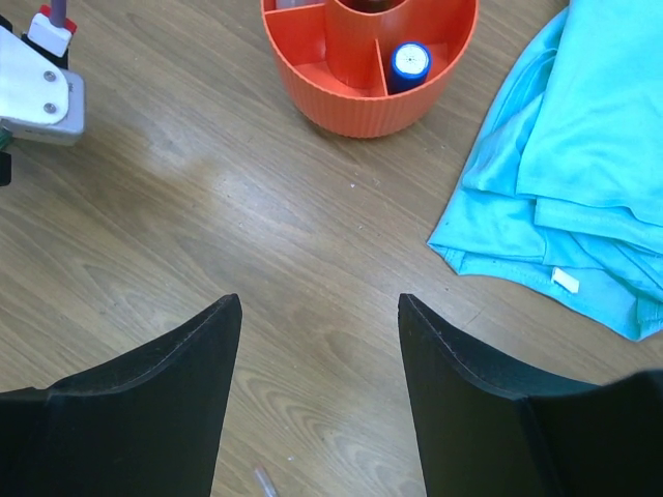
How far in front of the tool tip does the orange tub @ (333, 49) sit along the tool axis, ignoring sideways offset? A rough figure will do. 24 cm
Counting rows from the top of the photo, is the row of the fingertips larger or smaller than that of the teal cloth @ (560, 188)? larger
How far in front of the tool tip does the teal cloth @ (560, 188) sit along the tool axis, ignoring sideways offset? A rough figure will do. 17 cm
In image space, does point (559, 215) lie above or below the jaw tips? above
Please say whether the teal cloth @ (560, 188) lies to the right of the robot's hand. yes
